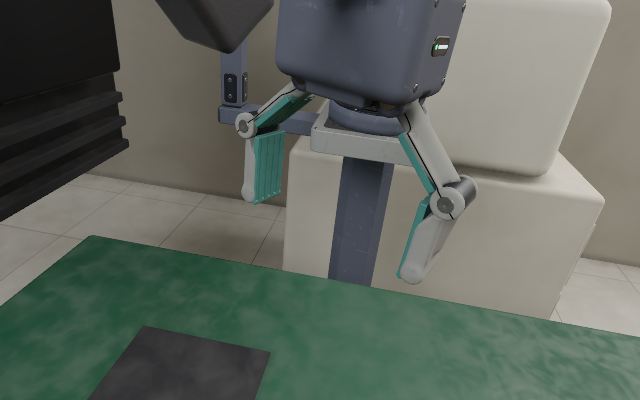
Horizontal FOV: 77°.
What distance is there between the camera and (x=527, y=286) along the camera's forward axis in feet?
3.46

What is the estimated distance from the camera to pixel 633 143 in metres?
1.83

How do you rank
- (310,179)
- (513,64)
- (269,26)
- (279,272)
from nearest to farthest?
(279,272)
(513,64)
(310,179)
(269,26)

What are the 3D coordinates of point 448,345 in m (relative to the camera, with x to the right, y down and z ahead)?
(0.173, 0.195, 0.541)

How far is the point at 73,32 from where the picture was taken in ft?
2.26

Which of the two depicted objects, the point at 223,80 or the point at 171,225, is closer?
the point at 223,80

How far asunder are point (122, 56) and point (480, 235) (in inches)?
76.43

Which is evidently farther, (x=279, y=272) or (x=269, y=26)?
(x=269, y=26)

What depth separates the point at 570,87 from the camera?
2.794ft

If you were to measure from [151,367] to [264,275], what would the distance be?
21.2cm

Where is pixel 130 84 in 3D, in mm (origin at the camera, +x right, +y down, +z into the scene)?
(-998, -608, 2123)

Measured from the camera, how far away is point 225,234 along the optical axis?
2014mm

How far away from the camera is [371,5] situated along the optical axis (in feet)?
0.51

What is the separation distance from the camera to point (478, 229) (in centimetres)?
100.5

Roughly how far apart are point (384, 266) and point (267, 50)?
1.29 m

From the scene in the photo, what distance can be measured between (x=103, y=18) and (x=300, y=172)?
0.52m

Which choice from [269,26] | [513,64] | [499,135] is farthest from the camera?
[269,26]

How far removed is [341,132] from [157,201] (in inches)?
77.39

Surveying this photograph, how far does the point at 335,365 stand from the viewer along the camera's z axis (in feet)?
1.63

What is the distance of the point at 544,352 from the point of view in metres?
0.55

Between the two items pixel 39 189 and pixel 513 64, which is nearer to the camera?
pixel 39 189

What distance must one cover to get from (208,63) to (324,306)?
173.5cm

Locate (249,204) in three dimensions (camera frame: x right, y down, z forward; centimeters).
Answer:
(-40.2, 2.6, 229.9)
